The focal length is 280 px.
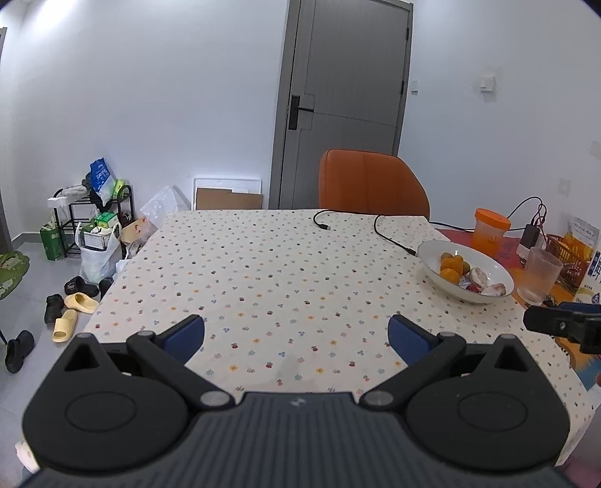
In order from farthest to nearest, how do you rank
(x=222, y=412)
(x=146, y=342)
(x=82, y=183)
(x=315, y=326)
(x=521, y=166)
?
1. (x=82, y=183)
2. (x=521, y=166)
3. (x=315, y=326)
4. (x=146, y=342)
5. (x=222, y=412)

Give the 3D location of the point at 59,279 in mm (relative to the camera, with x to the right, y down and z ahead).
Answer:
(-1675, 201, 1420)

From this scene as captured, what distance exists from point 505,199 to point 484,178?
17.2cm

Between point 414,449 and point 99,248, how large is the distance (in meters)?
1.862

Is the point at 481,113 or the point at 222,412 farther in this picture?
the point at 481,113

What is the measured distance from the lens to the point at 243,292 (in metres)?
0.389

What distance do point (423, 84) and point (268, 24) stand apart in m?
1.082

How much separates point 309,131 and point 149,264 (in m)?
1.586

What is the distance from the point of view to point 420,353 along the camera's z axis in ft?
0.329

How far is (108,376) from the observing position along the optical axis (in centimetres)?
5.8

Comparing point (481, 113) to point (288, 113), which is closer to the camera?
point (481, 113)

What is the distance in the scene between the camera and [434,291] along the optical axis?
43.2 centimetres

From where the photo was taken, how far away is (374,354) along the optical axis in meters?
0.299

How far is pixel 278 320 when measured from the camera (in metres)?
0.344

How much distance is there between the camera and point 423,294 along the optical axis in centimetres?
42.5

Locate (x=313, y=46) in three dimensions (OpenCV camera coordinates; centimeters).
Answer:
(9.9, -133.2, 147.2)

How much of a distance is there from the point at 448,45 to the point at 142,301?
1.845m

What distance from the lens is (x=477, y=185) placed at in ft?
3.684

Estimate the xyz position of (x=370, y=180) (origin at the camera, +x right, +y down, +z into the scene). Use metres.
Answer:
(0.247, -0.239, 0.915)

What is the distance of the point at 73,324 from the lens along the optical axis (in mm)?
1096

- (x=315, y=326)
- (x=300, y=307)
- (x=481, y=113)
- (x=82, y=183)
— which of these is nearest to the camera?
(x=315, y=326)

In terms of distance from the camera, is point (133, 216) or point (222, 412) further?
point (133, 216)

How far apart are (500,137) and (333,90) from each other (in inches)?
44.17
